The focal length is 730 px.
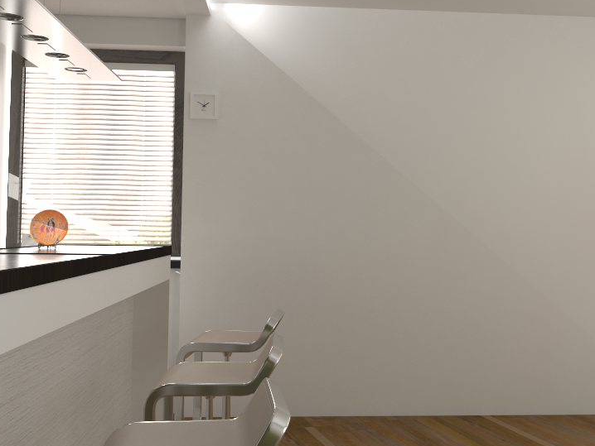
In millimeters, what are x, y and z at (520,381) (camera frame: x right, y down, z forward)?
(1511, 1075, 4949)

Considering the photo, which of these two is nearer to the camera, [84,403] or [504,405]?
[84,403]

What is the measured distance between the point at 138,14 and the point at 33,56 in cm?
179

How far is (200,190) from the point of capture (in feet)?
16.1

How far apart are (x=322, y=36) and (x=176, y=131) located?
47.8 inches

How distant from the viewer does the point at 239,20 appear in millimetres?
4929

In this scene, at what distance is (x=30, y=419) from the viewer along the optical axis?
261cm

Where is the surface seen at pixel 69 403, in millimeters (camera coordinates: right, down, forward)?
(-929, 736, 3081)

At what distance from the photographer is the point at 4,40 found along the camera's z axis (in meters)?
3.00

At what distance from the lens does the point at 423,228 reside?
195 inches

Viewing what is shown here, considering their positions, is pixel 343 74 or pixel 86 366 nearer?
pixel 86 366

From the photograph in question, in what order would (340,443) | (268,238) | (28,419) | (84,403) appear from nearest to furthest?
1. (28,419)
2. (84,403)
3. (340,443)
4. (268,238)

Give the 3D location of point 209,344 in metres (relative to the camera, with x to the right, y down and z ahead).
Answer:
(-0.38, 0.53, 3.24)

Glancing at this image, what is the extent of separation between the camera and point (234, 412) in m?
4.91

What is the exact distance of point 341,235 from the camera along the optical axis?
4932mm

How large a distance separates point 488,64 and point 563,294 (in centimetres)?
166

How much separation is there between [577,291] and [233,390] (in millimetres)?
3341

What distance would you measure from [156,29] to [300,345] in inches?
92.6

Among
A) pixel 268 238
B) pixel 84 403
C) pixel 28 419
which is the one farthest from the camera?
pixel 268 238

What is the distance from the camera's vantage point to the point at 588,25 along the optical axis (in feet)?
16.3

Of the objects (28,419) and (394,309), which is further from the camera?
(394,309)

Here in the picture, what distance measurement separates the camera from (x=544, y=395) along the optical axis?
4.95m

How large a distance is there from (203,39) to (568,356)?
3275 millimetres
